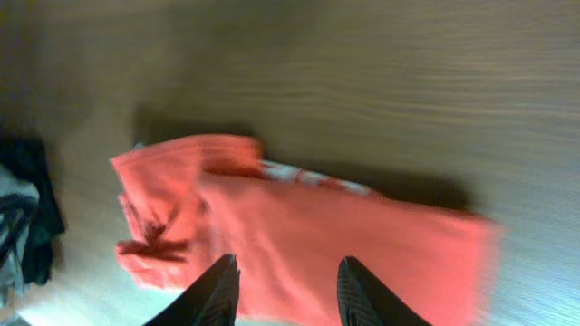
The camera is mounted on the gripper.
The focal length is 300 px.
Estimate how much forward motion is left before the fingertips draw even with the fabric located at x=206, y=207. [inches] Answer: 6.8 in.
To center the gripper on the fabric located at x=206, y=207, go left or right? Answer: Left.
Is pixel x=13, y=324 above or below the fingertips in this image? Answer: Below.
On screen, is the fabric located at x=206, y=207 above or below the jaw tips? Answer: Above.
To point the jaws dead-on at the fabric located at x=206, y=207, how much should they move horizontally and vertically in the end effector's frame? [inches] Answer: 3.2 in to the left and 3.6 in down.
